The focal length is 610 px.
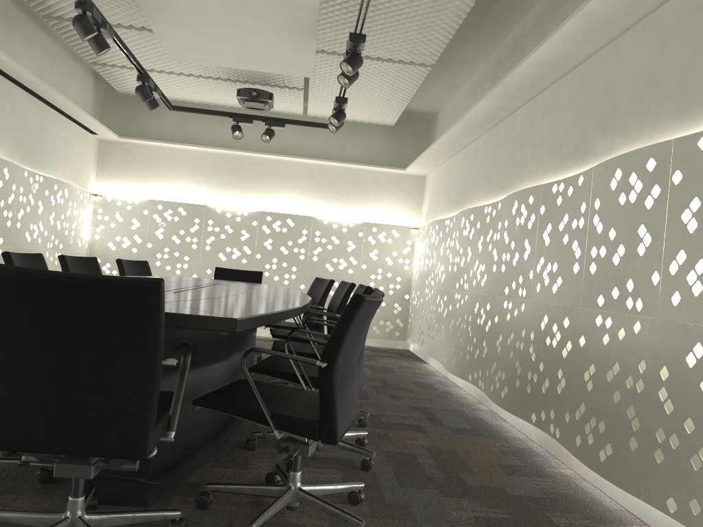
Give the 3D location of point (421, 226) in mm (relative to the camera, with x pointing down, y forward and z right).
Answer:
(-434, 7066, 809)

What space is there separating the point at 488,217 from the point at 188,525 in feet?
10.8

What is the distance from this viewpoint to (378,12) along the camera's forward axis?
391 centimetres

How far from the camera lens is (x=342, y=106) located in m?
4.44

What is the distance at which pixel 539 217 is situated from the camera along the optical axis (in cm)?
336

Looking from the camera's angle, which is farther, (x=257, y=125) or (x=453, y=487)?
(x=257, y=125)

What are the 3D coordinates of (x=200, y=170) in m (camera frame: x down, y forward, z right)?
(-1.05, 6.87, -1.71)

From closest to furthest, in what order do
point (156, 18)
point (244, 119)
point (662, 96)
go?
1. point (662, 96)
2. point (156, 18)
3. point (244, 119)

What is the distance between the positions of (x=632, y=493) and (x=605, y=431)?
28 cm

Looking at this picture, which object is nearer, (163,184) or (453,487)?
(453,487)

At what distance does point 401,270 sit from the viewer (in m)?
6.93

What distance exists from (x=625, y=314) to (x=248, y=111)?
5.39 meters

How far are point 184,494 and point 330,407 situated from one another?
71cm

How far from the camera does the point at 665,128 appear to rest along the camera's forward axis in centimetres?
237

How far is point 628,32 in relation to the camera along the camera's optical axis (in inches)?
108

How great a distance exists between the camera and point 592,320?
106 inches

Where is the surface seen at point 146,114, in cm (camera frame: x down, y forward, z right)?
(-167, 683, -230)

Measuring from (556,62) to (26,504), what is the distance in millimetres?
3055

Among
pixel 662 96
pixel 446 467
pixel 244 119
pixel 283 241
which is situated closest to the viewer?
pixel 662 96

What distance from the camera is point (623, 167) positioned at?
2485mm

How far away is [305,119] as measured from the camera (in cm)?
698

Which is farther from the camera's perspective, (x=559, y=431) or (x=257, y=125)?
(x=257, y=125)

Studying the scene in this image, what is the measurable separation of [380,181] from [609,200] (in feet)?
15.0
